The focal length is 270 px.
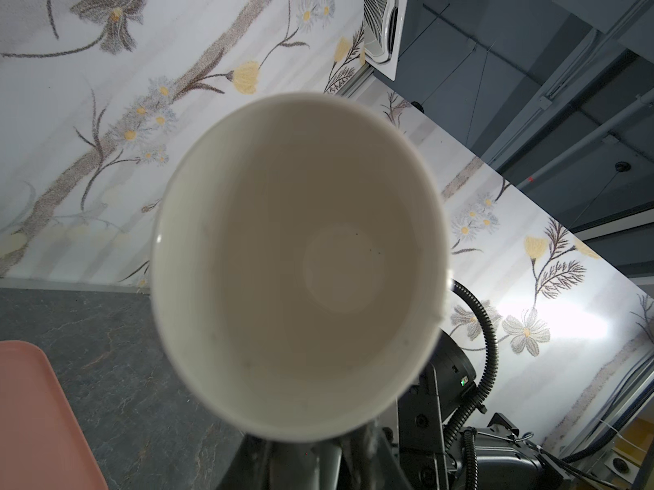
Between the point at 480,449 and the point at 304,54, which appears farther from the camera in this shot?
the point at 304,54

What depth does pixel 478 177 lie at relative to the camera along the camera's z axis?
0.792 m

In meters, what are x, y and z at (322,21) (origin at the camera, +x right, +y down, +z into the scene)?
(-0.012, -0.502, 0.649)

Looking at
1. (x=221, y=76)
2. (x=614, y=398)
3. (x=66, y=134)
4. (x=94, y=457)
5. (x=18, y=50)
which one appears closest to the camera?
(x=18, y=50)

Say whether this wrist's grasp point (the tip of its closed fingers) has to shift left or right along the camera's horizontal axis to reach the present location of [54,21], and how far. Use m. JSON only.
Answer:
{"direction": "left", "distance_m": 0.342}

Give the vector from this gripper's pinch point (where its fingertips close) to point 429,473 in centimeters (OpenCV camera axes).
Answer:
(5.8, 6.3, 5.3)

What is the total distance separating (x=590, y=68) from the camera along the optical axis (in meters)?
1.886

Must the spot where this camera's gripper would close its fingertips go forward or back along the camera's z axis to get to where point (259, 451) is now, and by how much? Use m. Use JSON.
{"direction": "back", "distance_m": 0.022}

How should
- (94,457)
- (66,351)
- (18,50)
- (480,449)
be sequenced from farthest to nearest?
(66,351), (94,457), (18,50), (480,449)

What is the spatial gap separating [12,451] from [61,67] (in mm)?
462

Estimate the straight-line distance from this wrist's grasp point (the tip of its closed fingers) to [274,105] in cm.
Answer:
9.1

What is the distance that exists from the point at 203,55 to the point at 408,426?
24.11 inches

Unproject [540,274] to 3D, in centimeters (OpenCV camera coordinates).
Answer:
(55.2, 7.2, 73.7)

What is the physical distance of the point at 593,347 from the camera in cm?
69.6

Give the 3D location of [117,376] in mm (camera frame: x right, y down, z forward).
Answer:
(-392, 229, 495)

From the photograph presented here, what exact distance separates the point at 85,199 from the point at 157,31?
31.8cm

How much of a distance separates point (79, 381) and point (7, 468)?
143 millimetres

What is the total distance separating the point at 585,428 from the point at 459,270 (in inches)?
16.79

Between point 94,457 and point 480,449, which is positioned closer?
point 480,449

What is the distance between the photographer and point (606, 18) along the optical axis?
1569 millimetres

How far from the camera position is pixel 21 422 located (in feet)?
1.096

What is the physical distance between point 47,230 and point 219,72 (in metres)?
0.431

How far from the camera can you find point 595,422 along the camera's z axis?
669mm

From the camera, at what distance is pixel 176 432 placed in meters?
0.512

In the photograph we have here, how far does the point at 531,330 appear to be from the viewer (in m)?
0.718

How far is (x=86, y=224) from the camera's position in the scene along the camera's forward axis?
53.8 cm
